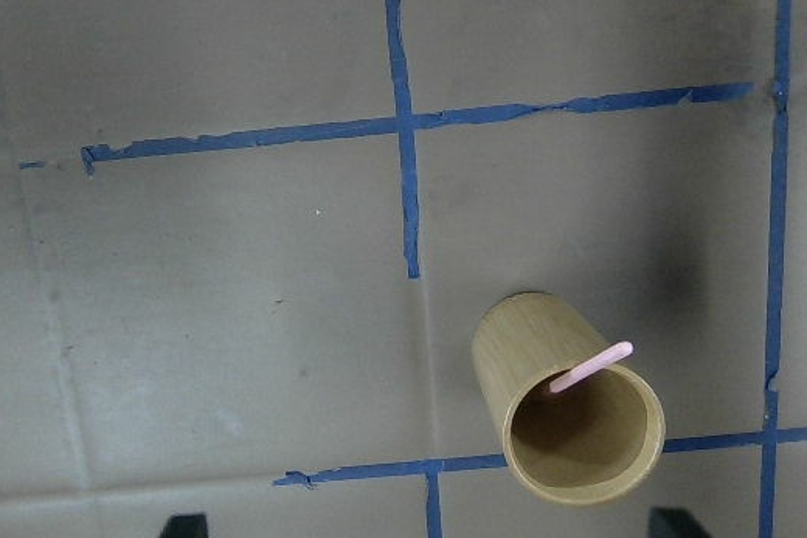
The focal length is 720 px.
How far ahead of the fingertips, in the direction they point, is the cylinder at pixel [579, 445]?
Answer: The cylinder at pixel [579, 445] lies ahead of the gripper tips, along the gripper axis, by 10.0 in.
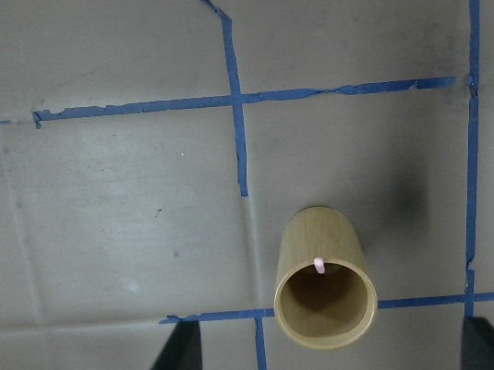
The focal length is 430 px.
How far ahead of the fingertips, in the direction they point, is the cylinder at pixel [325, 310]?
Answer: The cylinder at pixel [325, 310] lies ahead of the gripper tips, along the gripper axis, by 9.0 in.
